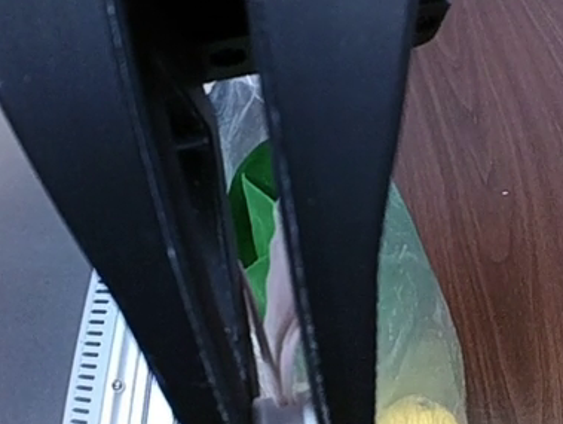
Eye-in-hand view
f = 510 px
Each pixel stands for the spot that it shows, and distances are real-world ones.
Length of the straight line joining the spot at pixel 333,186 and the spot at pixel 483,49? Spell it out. Sixty-one centimetres
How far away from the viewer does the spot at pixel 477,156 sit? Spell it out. Forty-nine centimetres
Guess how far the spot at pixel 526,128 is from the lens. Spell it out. Fifty centimetres
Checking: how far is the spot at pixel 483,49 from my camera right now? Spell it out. Fifty-seven centimetres
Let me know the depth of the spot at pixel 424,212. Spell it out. Forty-seven centimetres
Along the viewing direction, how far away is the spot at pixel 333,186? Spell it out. Five centimetres
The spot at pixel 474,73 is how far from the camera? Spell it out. Fifty-five centimetres
